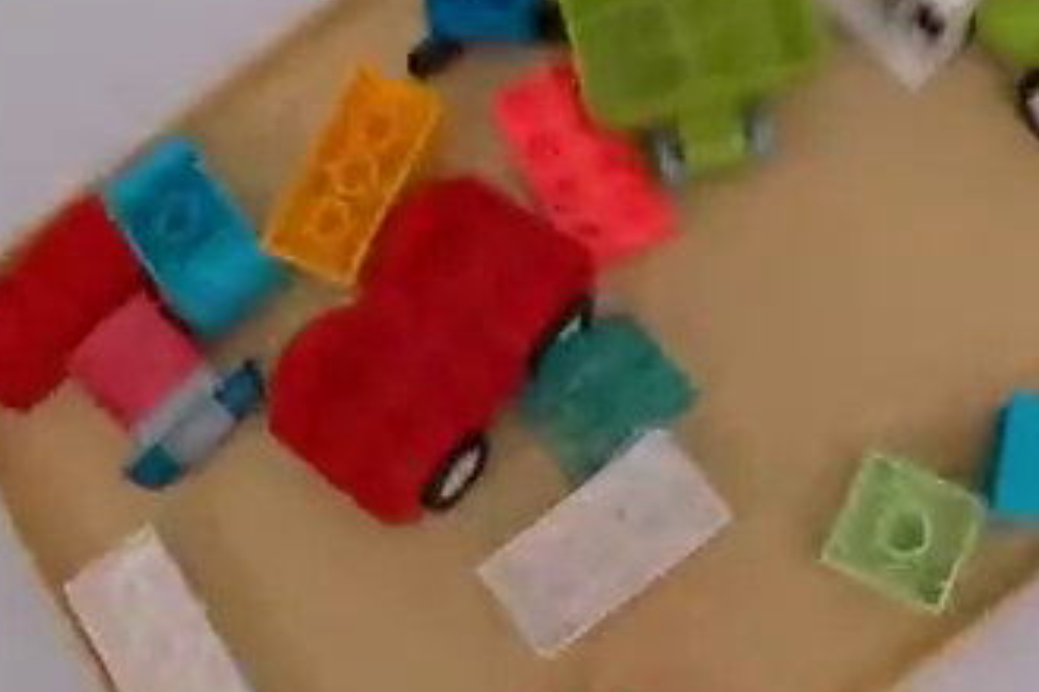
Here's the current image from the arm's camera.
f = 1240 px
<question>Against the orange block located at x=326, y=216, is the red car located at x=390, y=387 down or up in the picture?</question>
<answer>down</answer>
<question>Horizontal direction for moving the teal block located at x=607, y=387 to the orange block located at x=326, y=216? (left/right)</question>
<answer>left</answer>
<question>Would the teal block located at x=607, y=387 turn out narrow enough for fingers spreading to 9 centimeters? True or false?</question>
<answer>True.</answer>
